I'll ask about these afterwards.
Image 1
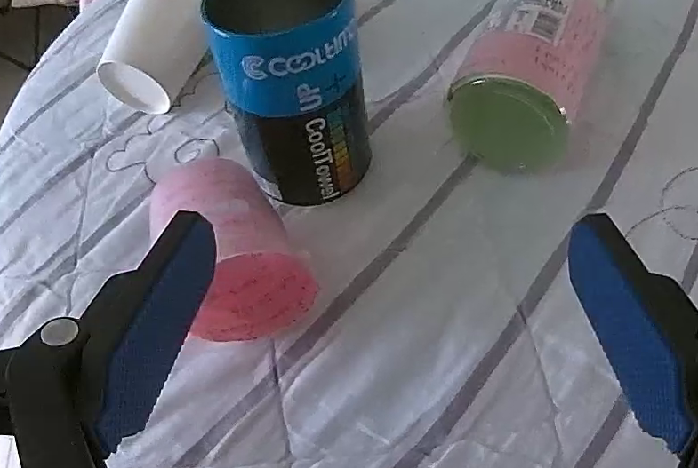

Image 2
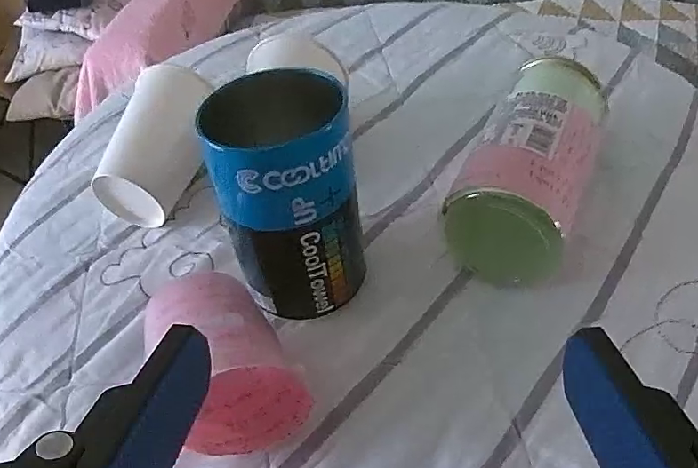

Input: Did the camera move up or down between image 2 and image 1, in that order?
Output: down
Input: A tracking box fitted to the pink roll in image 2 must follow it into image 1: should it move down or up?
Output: up
